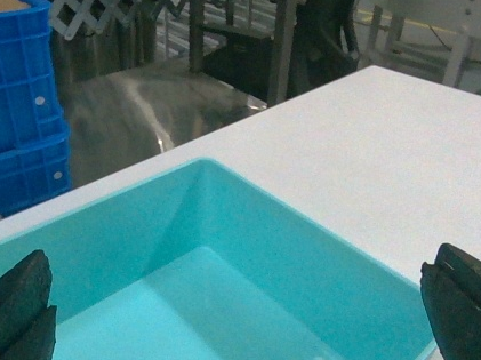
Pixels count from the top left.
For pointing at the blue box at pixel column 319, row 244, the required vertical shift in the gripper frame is down.
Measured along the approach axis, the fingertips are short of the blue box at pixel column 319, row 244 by 7 in.
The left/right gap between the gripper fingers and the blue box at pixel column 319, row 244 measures 3 in to the right.
